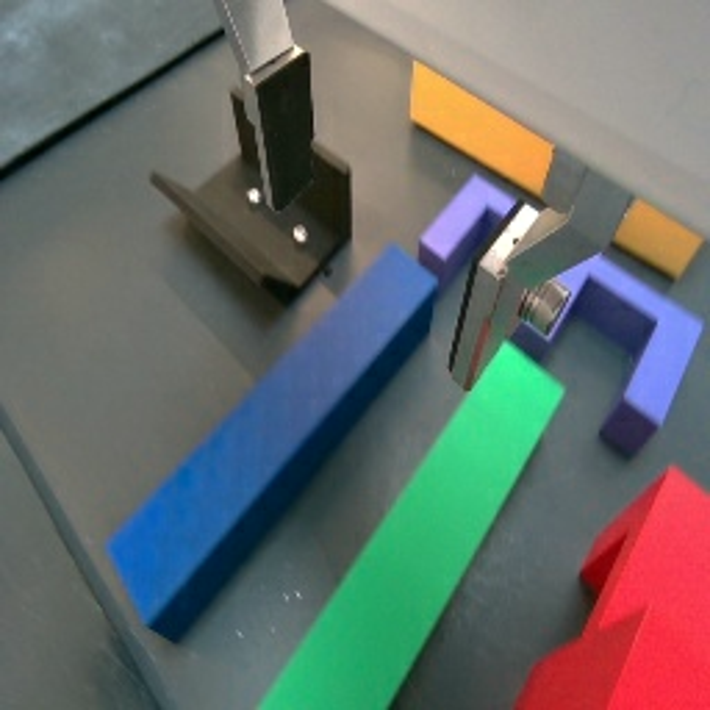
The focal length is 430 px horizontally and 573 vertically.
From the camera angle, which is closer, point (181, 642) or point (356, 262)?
point (181, 642)

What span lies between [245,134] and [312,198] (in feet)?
0.253

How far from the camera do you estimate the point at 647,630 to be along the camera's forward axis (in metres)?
0.120

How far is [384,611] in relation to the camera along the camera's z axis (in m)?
0.182

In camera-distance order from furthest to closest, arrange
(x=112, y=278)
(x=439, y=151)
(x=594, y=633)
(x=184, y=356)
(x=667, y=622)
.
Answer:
1. (x=439, y=151)
2. (x=112, y=278)
3. (x=184, y=356)
4. (x=594, y=633)
5. (x=667, y=622)

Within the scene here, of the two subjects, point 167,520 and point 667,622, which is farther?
point 167,520

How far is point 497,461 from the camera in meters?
0.210

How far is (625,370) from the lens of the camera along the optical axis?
27.3 centimetres

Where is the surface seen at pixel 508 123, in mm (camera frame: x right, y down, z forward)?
(124, -133, 330)

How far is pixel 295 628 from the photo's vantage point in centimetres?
21.4

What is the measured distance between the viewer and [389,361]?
0.258 m

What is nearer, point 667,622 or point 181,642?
point 667,622

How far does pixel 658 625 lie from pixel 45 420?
315 millimetres

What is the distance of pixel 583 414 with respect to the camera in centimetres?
26.1

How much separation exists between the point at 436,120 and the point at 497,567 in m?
0.276

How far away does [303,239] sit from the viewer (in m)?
0.315

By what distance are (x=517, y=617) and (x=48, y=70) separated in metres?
0.491

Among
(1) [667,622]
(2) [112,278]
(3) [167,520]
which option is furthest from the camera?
(2) [112,278]

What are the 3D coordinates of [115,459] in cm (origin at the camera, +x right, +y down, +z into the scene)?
(-13.9, 4.7, 25.7)

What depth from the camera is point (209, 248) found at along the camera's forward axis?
33.1 centimetres

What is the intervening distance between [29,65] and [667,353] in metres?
0.521

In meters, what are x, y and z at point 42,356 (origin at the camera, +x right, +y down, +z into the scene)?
(-0.206, 0.001, 0.291)

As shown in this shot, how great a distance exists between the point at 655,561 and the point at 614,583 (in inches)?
0.65
